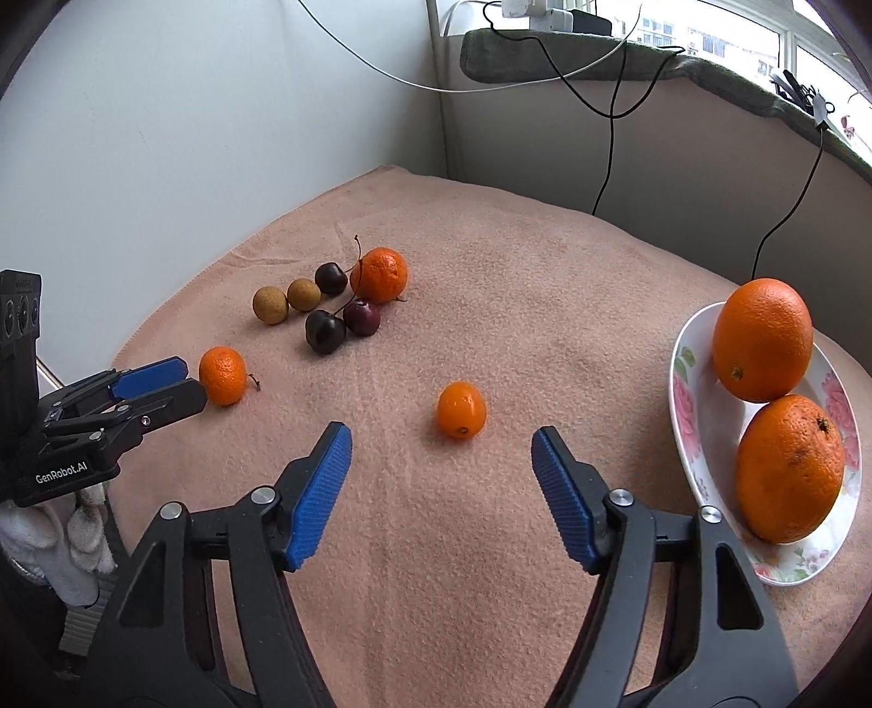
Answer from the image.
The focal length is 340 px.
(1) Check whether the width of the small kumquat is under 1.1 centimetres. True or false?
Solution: False.
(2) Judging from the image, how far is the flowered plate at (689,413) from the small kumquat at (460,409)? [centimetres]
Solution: About 11.4 centimetres, straight-line.
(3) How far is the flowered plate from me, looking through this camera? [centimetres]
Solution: About 12.6 centimetres.
